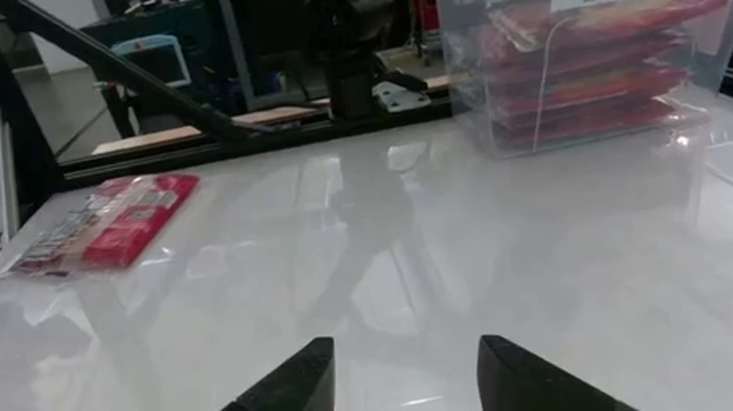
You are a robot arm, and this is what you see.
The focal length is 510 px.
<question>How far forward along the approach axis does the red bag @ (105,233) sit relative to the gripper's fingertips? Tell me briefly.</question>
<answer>I'd say 0.306 meters.</answer>
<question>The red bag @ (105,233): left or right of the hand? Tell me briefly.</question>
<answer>Left, no doubt.</answer>
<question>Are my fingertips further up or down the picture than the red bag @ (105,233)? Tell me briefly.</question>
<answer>In the picture, the fingertips appear further down.</answer>
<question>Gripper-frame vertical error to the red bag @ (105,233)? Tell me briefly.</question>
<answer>Move the gripper 0.066 meters down.</answer>
